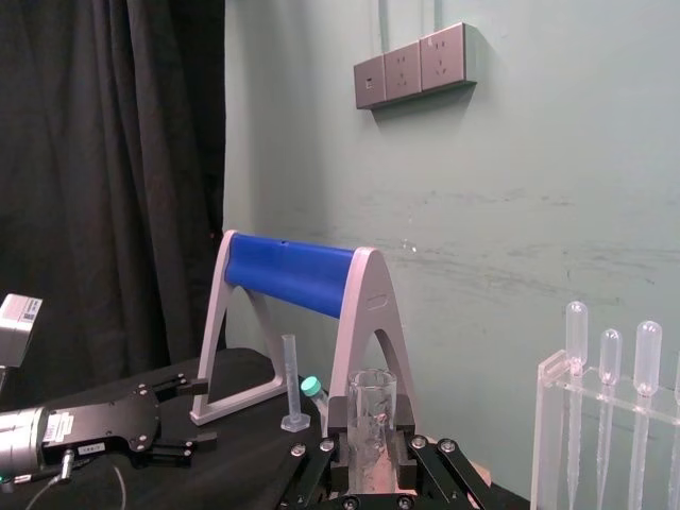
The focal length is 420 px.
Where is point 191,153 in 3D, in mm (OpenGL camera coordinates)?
(-346, 246, -948)

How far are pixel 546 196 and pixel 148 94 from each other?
80.0 centimetres

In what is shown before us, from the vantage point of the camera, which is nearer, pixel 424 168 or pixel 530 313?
pixel 530 313

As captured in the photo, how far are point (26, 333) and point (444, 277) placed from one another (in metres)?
0.645

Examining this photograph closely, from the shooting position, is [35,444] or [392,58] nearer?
[35,444]

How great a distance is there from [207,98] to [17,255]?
0.623 meters

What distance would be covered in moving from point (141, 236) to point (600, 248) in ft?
3.112

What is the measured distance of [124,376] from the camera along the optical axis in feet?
3.629

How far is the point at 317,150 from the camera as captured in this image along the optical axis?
3.372ft

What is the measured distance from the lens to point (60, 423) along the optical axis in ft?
1.262

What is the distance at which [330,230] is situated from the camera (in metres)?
1.035

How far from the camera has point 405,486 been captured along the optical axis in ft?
0.474

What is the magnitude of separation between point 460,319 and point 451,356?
8.3 cm

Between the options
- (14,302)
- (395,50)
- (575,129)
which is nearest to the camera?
(14,302)

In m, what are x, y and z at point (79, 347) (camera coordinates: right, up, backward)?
(-0.720, -0.234, -1.126)

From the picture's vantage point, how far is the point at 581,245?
0.597 metres

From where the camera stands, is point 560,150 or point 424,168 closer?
point 560,150

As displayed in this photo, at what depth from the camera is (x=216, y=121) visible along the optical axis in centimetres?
114.2

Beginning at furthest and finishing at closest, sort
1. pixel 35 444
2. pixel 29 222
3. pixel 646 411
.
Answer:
pixel 29 222 > pixel 35 444 > pixel 646 411

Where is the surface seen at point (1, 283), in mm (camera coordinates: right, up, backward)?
(-849, -53, -1027)

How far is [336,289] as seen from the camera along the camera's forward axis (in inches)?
16.64

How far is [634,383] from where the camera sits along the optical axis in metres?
0.302

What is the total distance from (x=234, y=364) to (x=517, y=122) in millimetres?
652
